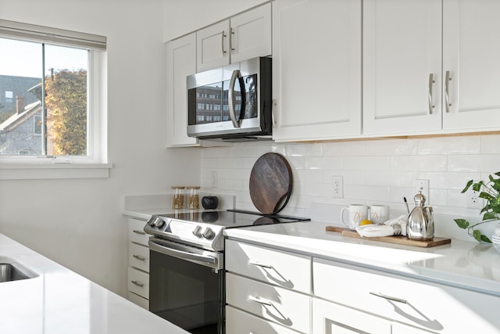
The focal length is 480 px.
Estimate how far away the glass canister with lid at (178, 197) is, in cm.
355.9
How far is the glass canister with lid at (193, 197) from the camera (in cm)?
355.5
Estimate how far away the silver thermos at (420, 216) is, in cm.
201.4
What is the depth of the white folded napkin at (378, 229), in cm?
214.5
